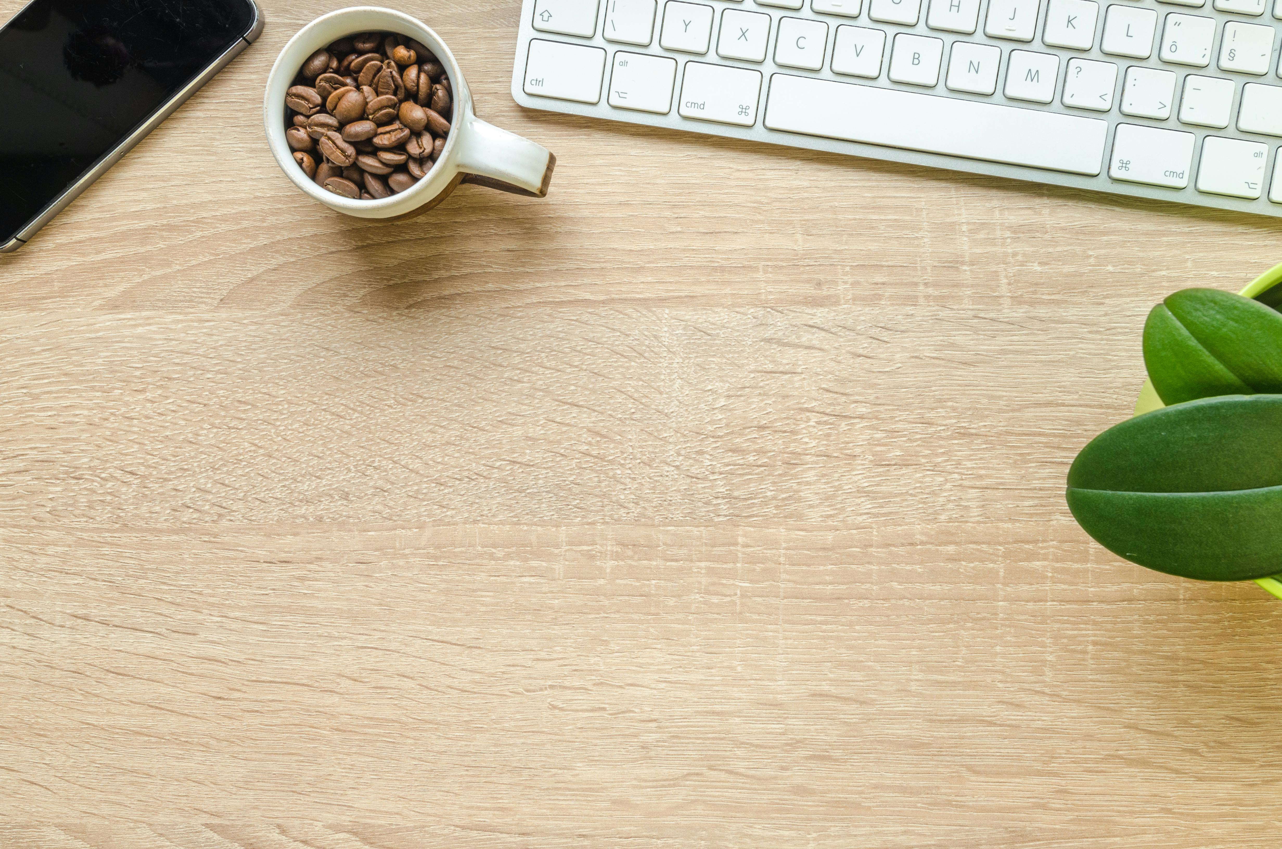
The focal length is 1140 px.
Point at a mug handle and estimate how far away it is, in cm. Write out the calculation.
Position in the image: (504, 160)
Edge pixels: (459, 140), (550, 181)
Span in pixels = √((550 − 459)² + (181 − 140)²) = 100 px
Physical span ≈ 3.0 cm
Distance from the camera = focal length × physical span / span in pixels = 1140 × 3.0 / 100 = 34.2 cm
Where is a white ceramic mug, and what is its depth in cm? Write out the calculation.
Position in the image: (460, 145)
Edge pixels: (276, 60), (545, 191)
Span in pixels = √((545 − 276)² + (191 − 60)²) = 299 px
Physical span ≈ 9.0 cm
Distance from the camera = focal length × physical span / span in pixels = 1140 × 9.0 / 299 = 34.3 cm
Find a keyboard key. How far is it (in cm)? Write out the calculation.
Position in the image: (936, 124)
Edge pixels: (767, 101), (1103, 148)
Span in pixels = √((1103 − 767)² + (148 − 101)²) = 339 px
Physical span ≈ 10.9 cm
Distance from the camera = focal length × physical span / span in pixels = 1140 × 10.9 / 339 = 36.7 cm
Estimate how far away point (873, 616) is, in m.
0.375
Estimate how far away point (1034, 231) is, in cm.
37.5
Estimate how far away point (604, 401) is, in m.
0.378
